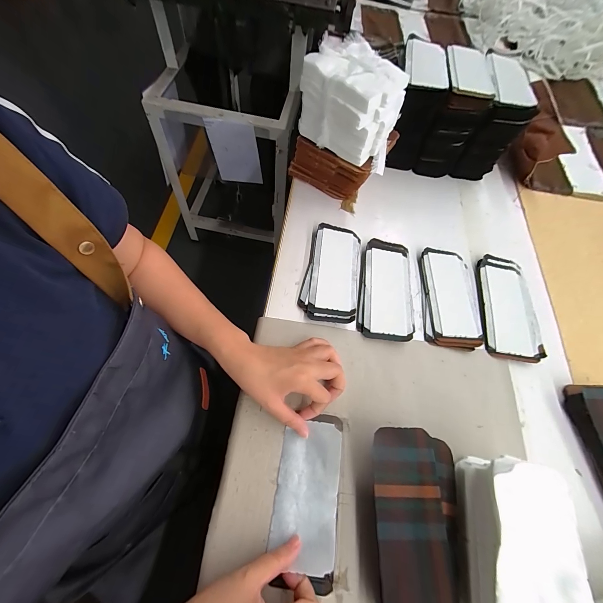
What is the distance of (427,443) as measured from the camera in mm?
332

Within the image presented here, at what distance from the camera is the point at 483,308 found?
456 millimetres

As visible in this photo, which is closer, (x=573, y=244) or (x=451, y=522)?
(x=451, y=522)

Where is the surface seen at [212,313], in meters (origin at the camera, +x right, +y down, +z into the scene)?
(-0.117, 0.015, 0.366)

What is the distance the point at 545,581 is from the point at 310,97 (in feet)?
1.94

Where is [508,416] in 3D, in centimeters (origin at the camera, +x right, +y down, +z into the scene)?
(27.6, 15.3, 39.2)

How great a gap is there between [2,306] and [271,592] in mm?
344

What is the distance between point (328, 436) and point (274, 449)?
0.218 ft

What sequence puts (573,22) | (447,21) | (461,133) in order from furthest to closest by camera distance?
(447,21) > (573,22) > (461,133)

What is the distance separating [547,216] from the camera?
57.1 centimetres

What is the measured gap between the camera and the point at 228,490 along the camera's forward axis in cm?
32.0

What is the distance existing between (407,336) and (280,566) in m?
0.30

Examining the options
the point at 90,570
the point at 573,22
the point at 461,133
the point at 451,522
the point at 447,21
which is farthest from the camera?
the point at 447,21

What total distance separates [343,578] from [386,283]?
1.183ft

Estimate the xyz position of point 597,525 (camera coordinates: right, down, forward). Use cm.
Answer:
(34.3, 26.0, 34.5)

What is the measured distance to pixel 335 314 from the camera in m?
0.42

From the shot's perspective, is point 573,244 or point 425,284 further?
point 573,244

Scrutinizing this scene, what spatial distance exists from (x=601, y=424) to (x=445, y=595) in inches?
11.36

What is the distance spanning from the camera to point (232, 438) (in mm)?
344

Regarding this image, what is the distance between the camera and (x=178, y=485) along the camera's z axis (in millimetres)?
427

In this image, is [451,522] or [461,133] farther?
[461,133]

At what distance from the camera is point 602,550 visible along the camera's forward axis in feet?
1.09

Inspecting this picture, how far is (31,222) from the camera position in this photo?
0.18 meters
